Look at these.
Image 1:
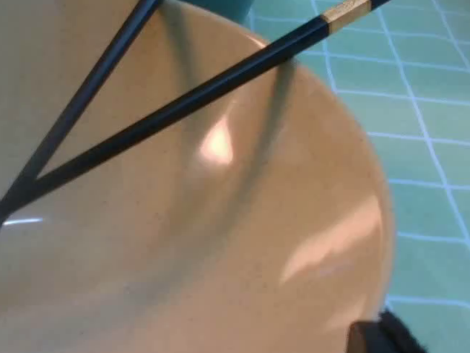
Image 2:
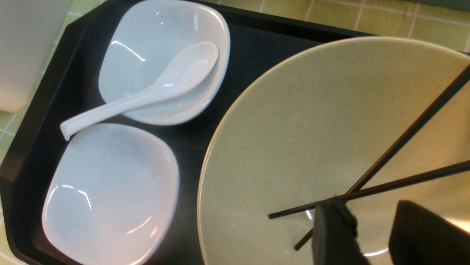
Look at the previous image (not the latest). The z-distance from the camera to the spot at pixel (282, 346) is 18.1 cm.
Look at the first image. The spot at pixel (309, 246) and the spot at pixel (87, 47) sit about 12.3 cm from each other.
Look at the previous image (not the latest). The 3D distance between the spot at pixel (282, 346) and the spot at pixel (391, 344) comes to 7.7 cm.
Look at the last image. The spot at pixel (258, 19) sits 31.9 cm from the camera.
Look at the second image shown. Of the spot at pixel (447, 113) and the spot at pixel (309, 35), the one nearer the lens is the spot at pixel (447, 113).
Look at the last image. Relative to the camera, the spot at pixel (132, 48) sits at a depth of 32.4 cm.
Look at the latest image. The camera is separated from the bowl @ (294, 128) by 25.6 cm.
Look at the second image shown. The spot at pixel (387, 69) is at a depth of 22.8 cm.
